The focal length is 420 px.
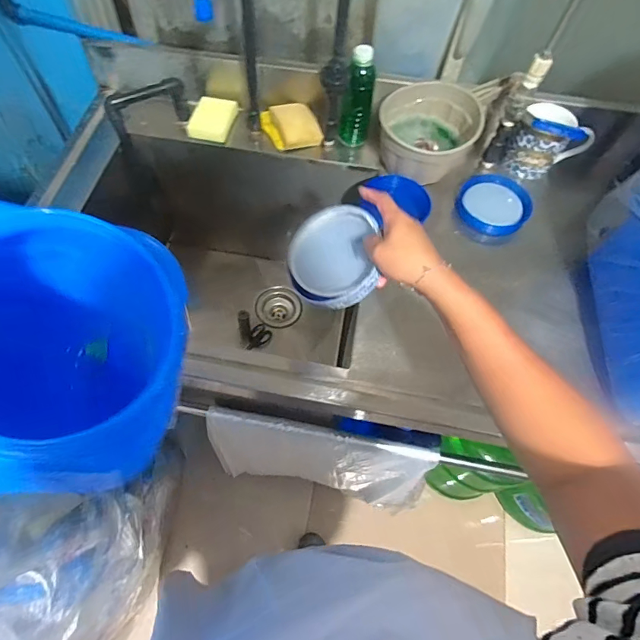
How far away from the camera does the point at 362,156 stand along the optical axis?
34.72 inches

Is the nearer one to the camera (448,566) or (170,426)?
(170,426)

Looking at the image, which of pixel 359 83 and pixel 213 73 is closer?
pixel 359 83

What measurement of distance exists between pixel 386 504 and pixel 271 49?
1.132 m

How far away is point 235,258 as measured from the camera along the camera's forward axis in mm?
1137

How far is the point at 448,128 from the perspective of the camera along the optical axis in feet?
2.715

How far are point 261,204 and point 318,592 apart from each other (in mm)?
831

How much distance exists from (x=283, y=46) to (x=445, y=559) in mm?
1601

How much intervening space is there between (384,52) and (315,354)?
65.3 centimetres

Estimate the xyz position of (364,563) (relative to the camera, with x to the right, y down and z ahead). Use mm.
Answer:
(34, 192, 337)

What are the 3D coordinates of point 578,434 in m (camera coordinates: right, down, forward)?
(0.211, 0.094, 0.365)

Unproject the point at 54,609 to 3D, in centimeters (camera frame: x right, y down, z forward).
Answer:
(-46.7, 50.8, 70.7)

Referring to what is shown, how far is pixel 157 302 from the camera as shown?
273 mm

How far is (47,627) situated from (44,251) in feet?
2.644

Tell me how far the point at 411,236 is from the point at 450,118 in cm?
49.0

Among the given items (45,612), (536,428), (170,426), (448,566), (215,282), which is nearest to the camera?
(170,426)

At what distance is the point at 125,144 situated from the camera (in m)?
0.864

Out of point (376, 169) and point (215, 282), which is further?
point (215, 282)

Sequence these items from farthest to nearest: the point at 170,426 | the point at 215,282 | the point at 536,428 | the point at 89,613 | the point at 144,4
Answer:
the point at 215,282 → the point at 144,4 → the point at 89,613 → the point at 536,428 → the point at 170,426

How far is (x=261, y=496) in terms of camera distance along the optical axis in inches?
59.89

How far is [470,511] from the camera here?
60.82 inches

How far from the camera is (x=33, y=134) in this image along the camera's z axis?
928mm

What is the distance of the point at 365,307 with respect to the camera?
69.4 cm
